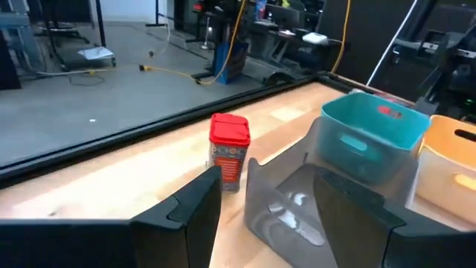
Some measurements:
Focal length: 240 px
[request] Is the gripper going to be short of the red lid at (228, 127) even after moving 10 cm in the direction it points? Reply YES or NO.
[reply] YES.
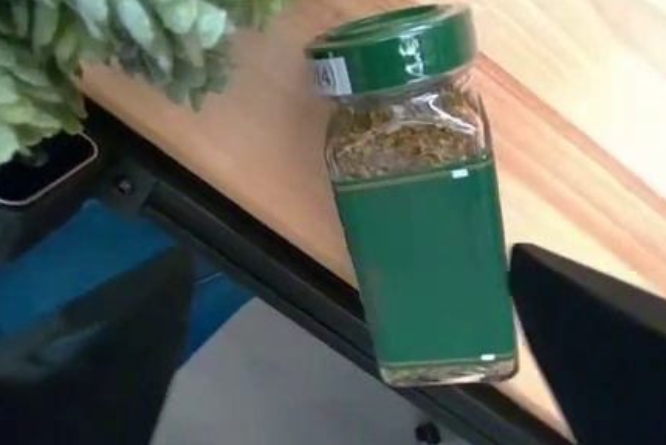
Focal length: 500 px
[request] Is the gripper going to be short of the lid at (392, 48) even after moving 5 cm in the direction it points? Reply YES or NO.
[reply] NO.
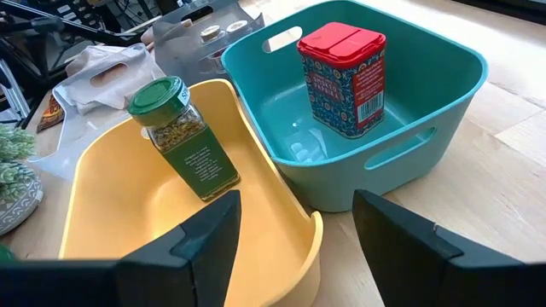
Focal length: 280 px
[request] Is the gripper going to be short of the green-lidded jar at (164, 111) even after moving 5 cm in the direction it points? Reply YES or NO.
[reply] YES.
